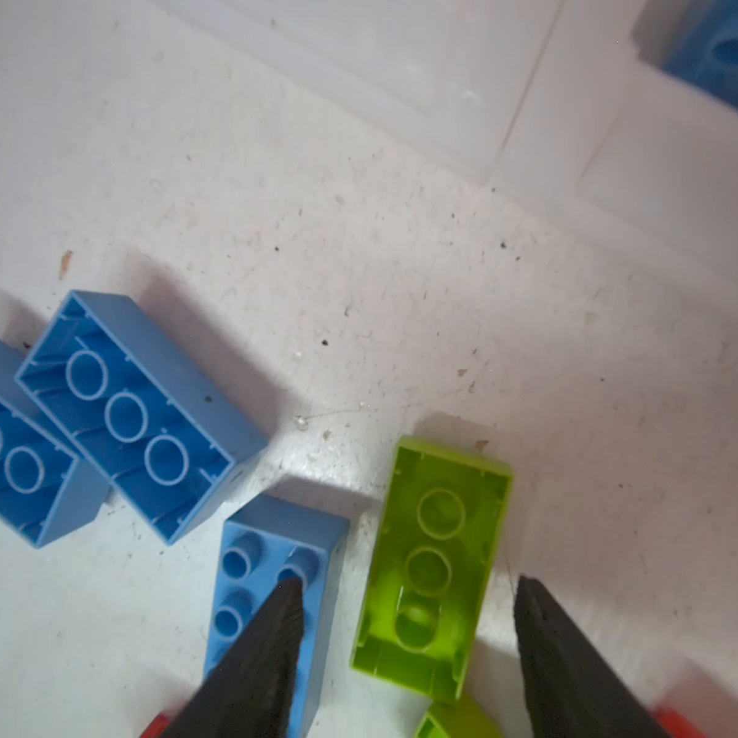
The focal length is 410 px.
Query: If the blue lego @ <108, 377> slid into the lime green lego @ <448, 488>, which way would the lime green lego @ <448, 488> get knocked from the camera's view, left or right?
Result: right
Query: If every pixel's x is replaced by the image width minus x, which side of the lime green lego @ <448, 488> does the blue lego @ <108, 377> land on, left or right?
Result: right
